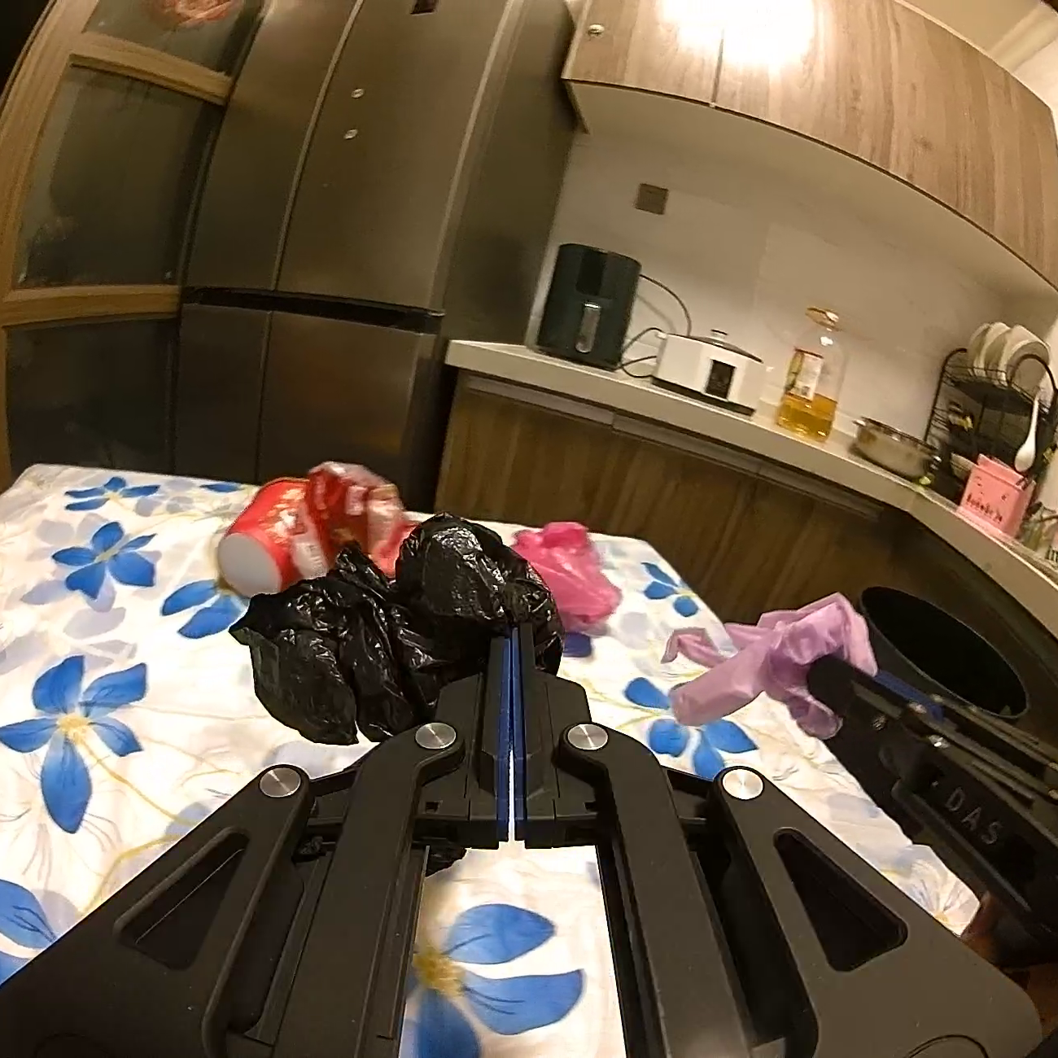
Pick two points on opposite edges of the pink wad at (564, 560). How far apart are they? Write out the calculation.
Actual size ~ 7.7 cm
Edge pixels: (543, 529), (605, 619)
Apparent size = sqrt((605 - 543)**2 + (619 - 529)**2) = 109 px
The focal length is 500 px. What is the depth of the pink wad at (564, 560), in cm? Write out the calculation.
Distance = focal length * actual size / apparent size = 500 * 7.7 / 109 = 35.3 cm
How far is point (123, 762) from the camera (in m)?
0.150
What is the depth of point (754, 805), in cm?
6.1
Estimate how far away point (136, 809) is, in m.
0.134
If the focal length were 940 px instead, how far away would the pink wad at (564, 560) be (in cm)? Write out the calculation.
Distance = focal length * actual size / apparent size = 940 * 7.7 / 109 = 66.4 cm
